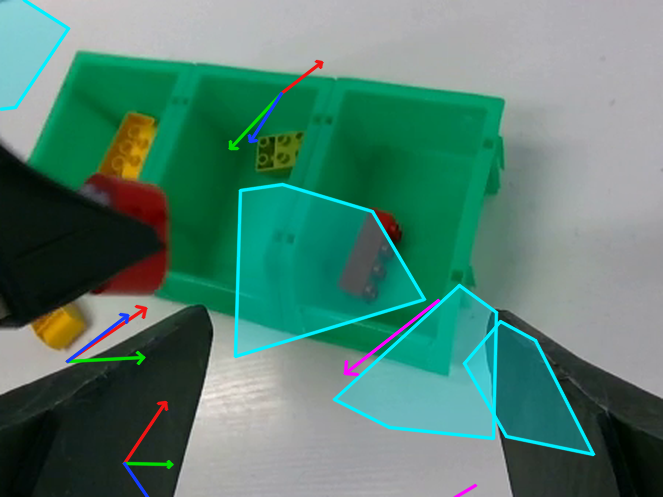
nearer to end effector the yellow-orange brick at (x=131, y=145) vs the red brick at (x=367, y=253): The red brick
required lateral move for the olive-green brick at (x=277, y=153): Left
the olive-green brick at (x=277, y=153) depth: 18.3 inches
